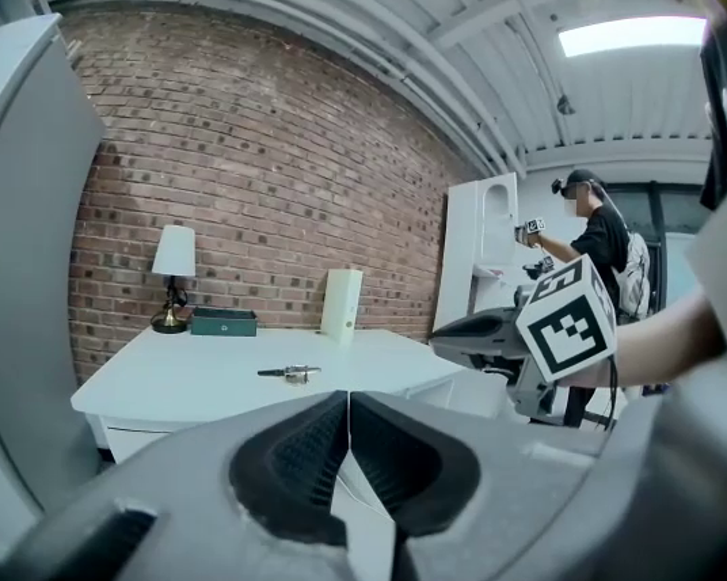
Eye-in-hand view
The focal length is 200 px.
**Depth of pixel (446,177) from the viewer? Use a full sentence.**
Pixel (446,177) appears at a camera distance of 1.67 metres.

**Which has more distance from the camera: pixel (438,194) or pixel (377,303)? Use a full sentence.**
Between pixel (377,303) and pixel (438,194), the more distant from the lens is pixel (438,194).

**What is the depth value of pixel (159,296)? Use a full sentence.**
Pixel (159,296) appears at a camera distance of 0.61 metres.

